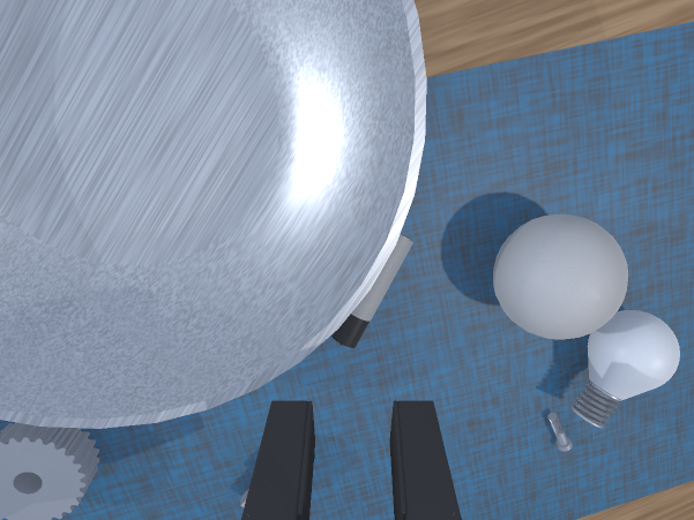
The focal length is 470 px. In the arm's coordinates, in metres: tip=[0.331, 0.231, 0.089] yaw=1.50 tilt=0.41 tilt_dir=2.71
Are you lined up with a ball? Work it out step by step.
Ball: pixel (560, 277)
Spot straight below the gripper: (328, 331)
Gap right in the image ≈ 0.066 m
Gap up in the image ≈ 0.031 m
Image right, in the arm's axes = (cos(yaw), sin(yaw)) = (cos(1.50), sin(1.50)) = (0.071, 0.997)
Image up, in the arm's axes = (-sin(yaw), cos(yaw)) = (-0.997, 0.071)
Move = gap right × image right + gap up × image up = 0.066 × (0.071, 0.997) + 0.031 × (-0.997, 0.071) = (-0.026, 0.068) m
Goal = tip + move = (0.331, 0.231) + (-0.026, 0.068) = (0.305, 0.299) m
Length of the move = √((-0.026)² + 0.068²) = 0.073 m
Lined up (within 0.02 m)? 0.073 ≥ 0.02, so no
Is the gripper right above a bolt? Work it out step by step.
Bolt: pixel (559, 432)
Spot straight below the gripper: (328, 331)
Gap right in the image ≈ 0.098 m
Gap up in the image ≈ -0.051 m
Image right, in the arm's axes = (cos(yaw), sin(yaw)) = (cos(1.50), sin(1.50)) = (0.071, 0.997)
Image up, in the arm's axes = (-sin(yaw), cos(yaw)) = (-0.997, 0.071)
Move = gap right × image right + gap up × image up = 0.098 × (0.071, 0.997) + (-0.051) × (-0.997, 0.071) = (0.058, 0.094) m
Goal = tip + move = (0.331, 0.231) + (0.058, 0.094) = (0.389, 0.325) m
Length of the move = √(0.058² + 0.094²) = 0.110 m
Lined up (within 0.02 m)? 0.110 ≥ 0.02, so no
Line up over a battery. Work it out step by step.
Battery: pixel (372, 300)
Spot straight below the gripper: (328, 331)
Gap right in the image ≈ 0.014 m
Gap up in the image ≈ 0.015 m
Image right, in the arm's axes = (cos(yaw), sin(yaw)) = (cos(1.50), sin(1.50)) = (0.071, 0.997)
Image up, in the arm's axes = (-sin(yaw), cos(yaw)) = (-0.997, 0.071)
Move = gap right × image right + gap up × image up = 0.014 × (0.071, 0.997) + 0.015 × (-0.997, 0.071) = (-0.014, 0.015) m
Goal = tip + move = (0.331, 0.231) + (-0.014, 0.015) = (0.317, 0.246) m
Length of the move = √((-0.014)² + 0.015²) = 0.021 m
Lined up to begin with (within 0.02 m)? 0.021 ≥ 0.02, so no
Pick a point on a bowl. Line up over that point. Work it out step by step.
Bowl: pixel (193, 194)
Spot straight below the gripper: (328, 331)
Gap right in the image ≈ -0.043 m
Gap up in the image ≈ 0.051 m
Image right, in the arm's axes = (cos(yaw), sin(yaw)) = (cos(1.50), sin(1.50)) = (0.071, 0.997)
Image up, in the arm's axes = (-sin(yaw), cos(yaw)) = (-0.997, 0.071)
Move = gap right × image right + gap up × image up = -0.043 × (0.071, 0.997) + 0.051 × (-0.997, 0.071) = (-0.054, -0.039) m
Goal = tip + move = (0.331, 0.231) + (-0.054, -0.039) = (0.277, 0.192) m
Length of the move = √((-0.054)² + (-0.039)²) = 0.067 m
Lined up to begin with (within 0.02 m)? 0.067 ≥ 0.02, so no
